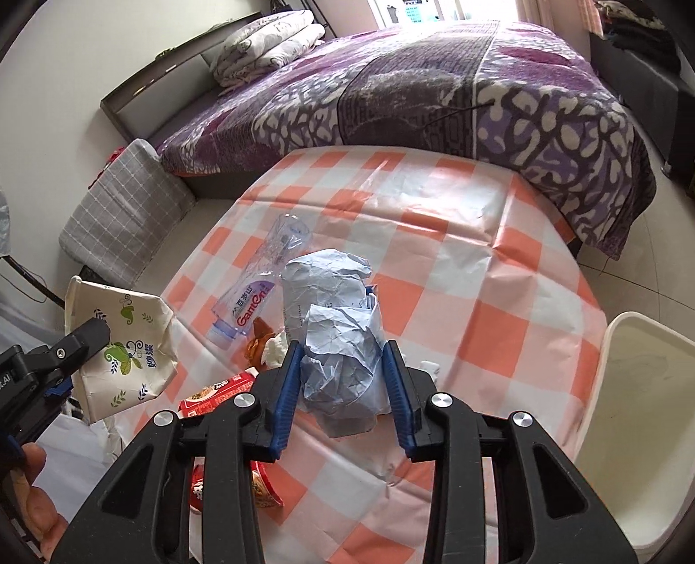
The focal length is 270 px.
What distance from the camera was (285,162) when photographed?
1.758 feet

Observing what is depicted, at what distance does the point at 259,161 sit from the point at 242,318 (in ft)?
1.91

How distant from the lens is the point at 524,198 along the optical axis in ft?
0.96

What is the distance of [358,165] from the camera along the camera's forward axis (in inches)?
16.47

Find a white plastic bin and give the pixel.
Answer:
(639, 418)

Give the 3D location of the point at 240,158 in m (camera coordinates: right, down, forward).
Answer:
(-0.324, -0.375, 0.732)

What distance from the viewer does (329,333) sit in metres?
0.12

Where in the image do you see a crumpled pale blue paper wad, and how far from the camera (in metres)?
(341,330), 0.120 metres

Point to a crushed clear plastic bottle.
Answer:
(265,281)

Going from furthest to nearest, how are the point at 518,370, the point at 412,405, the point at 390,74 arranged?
the point at 390,74, the point at 518,370, the point at 412,405

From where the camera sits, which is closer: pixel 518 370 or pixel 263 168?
pixel 518 370

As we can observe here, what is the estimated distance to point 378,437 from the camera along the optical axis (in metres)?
0.20

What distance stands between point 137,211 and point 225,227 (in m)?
1.04

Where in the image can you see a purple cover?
(434, 90)

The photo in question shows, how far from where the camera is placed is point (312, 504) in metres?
0.18

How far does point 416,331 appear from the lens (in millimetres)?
245

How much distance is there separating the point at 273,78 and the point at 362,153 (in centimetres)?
104.0

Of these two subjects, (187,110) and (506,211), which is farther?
(187,110)

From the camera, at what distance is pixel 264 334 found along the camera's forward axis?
0.951 ft

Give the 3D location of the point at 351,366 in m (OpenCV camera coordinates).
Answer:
(0.002, 0.036, 0.115)

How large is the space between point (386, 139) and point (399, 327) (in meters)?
0.36
